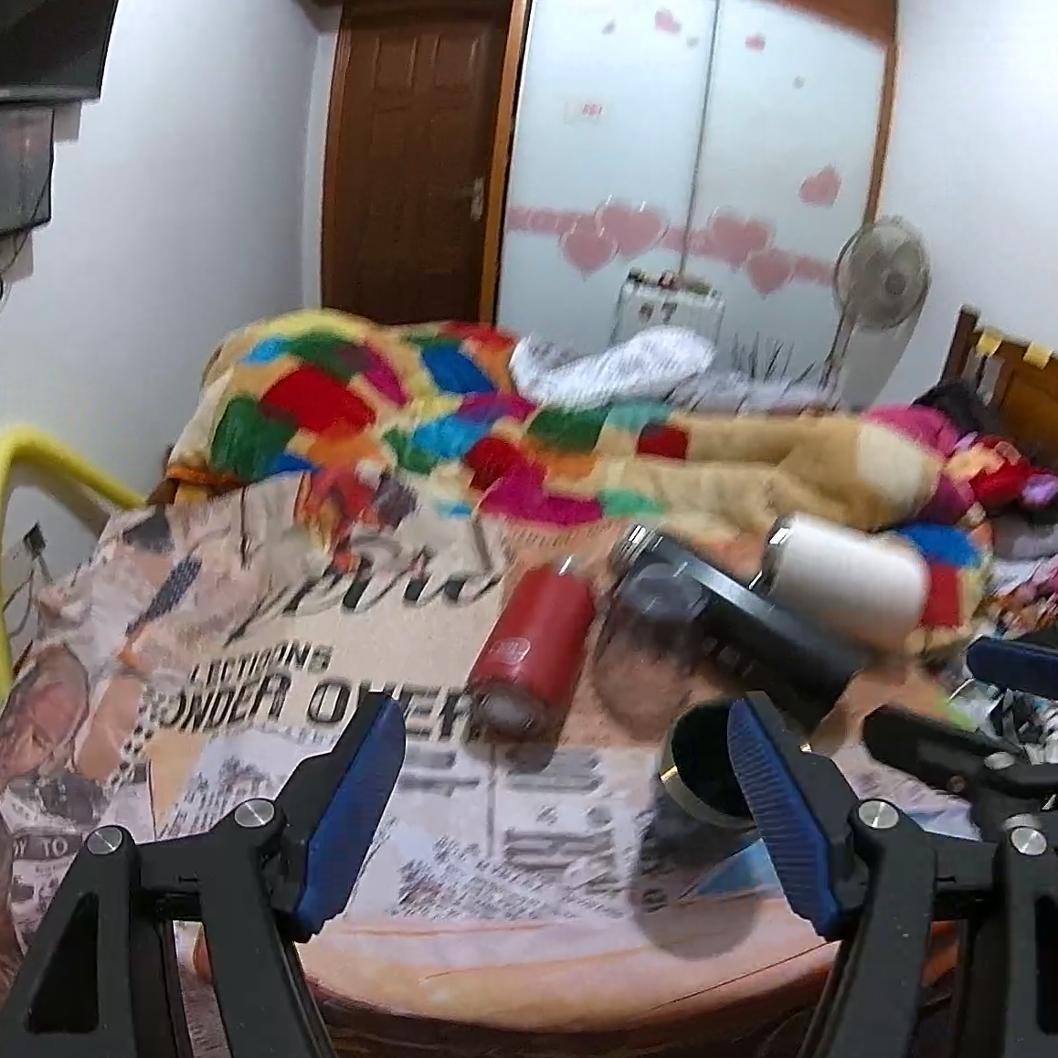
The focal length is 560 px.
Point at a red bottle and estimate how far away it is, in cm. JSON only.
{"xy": [523, 676], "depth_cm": 31.8}
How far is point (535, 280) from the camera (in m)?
2.03
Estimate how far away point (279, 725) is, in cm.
33.1
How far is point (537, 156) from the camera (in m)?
1.74
